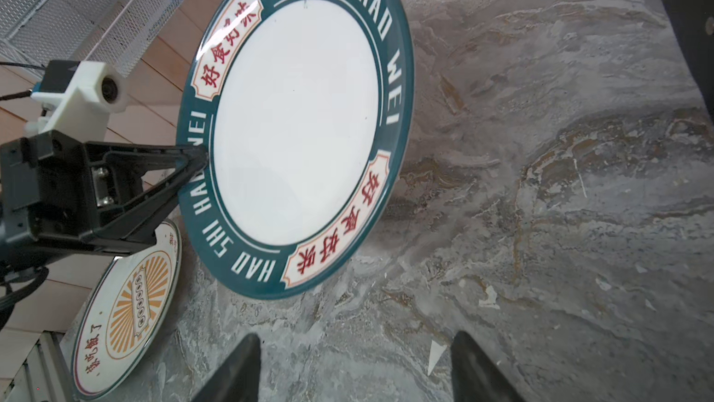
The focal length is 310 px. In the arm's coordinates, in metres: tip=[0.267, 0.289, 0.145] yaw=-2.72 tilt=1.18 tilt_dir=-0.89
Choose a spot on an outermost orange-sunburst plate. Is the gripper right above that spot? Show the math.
Outermost orange-sunburst plate: at (132, 296)
Going straight down, the gripper lands at: (468, 380)
Offset right in the image ≈ -0.417 m
Offset up in the image ≈ 0.108 m
Image right, in the arm's axes = (cos(yaw), sin(yaw)) = (cos(-2.72), sin(-2.72)) = (-0.912, -0.409)
Image up, in the arm's axes = (-sin(yaw), cos(yaw)) = (0.409, -0.912)
Move = offset right * image right + offset up * image up = -0.417 * (-0.912, -0.409) + 0.108 * (0.409, -0.912) = (0.424, 0.072) m
Goal = tip + move = (0.267, 0.289) + (0.424, 0.072) = (0.691, 0.361) m
Length of the move = sqrt(0.424^2 + 0.072^2) = 0.430 m
Lined up (within 0.02 m)? 0.430 >= 0.02, so no
